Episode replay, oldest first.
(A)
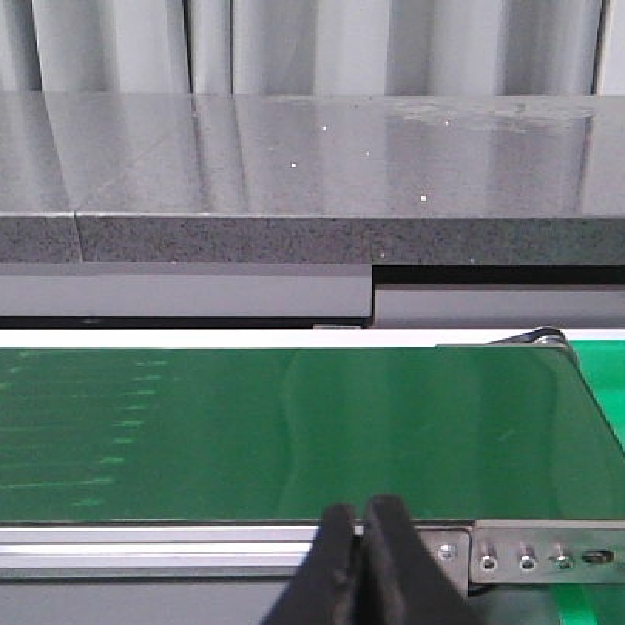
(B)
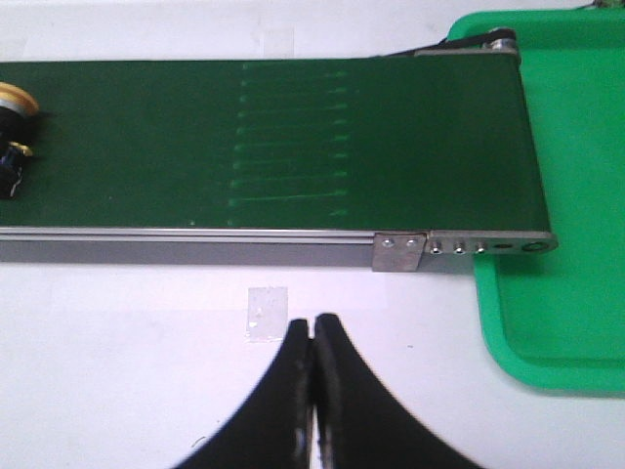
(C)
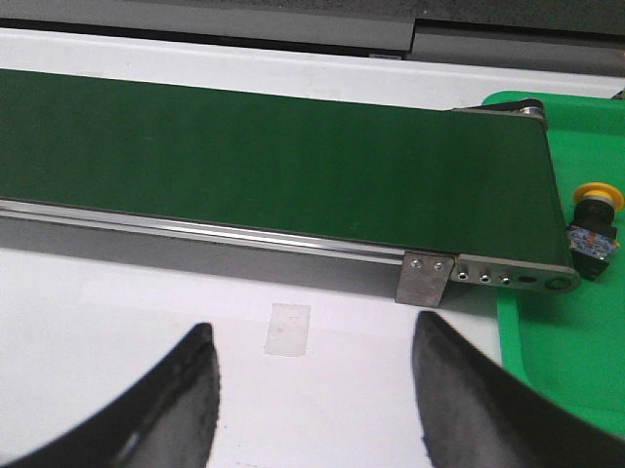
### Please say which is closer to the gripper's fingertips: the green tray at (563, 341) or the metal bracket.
The metal bracket

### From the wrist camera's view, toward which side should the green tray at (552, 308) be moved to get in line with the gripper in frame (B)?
Left

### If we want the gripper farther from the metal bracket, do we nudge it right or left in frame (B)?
Left

